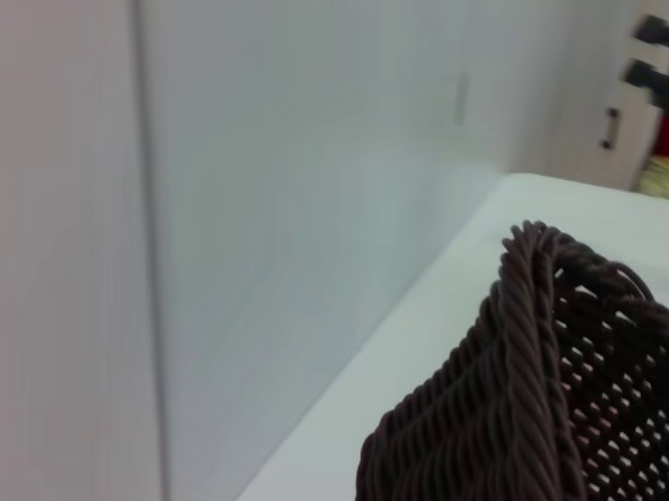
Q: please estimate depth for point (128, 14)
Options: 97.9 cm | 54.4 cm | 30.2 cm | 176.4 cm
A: 30.2 cm
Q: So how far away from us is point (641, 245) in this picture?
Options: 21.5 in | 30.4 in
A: 30.4 in
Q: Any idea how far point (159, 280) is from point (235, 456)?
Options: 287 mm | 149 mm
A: 149 mm
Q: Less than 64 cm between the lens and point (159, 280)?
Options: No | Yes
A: Yes
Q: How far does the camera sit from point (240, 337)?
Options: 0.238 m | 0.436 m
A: 0.436 m
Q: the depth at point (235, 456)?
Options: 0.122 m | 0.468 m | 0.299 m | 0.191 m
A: 0.468 m
